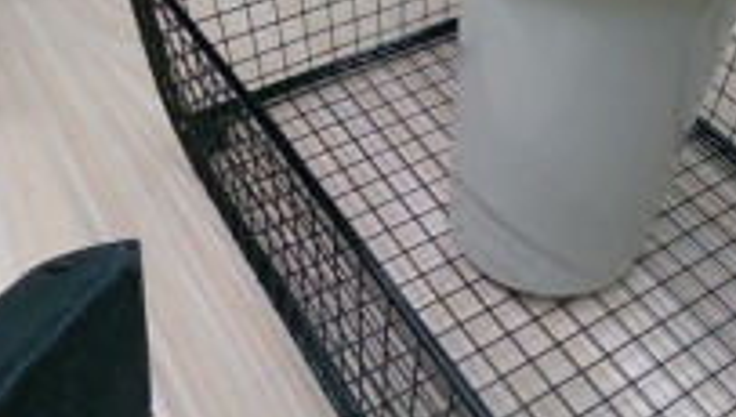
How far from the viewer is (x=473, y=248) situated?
0.960ft

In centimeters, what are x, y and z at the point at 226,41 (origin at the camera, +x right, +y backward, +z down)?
(-7.2, -40.5, -8.5)

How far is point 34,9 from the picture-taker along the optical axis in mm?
430

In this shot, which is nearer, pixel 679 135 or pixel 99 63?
pixel 679 135

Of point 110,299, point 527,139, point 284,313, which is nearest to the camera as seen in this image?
point 110,299

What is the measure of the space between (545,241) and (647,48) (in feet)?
0.279

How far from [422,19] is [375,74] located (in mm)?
49

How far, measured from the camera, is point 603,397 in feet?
0.877

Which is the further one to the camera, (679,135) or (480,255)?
(480,255)

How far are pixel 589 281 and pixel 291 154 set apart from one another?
133mm

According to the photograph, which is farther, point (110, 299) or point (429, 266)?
point (429, 266)

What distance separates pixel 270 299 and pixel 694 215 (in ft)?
0.577

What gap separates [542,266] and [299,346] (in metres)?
0.091

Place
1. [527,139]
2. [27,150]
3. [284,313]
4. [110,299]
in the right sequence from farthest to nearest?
[27,150] > [284,313] > [527,139] > [110,299]

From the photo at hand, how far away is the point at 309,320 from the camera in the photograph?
285mm

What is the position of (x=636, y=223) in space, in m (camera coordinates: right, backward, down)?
(0.092, -0.266, 0.005)

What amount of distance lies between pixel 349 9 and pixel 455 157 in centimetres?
17.5

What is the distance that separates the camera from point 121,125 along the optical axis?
0.368 m

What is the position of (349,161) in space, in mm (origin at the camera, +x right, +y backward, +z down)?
(-8, -349, -21)

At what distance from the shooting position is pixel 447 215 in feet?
1.067

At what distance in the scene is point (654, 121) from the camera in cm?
22.6

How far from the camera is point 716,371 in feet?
0.893

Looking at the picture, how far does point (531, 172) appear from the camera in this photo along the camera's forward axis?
24.5 centimetres
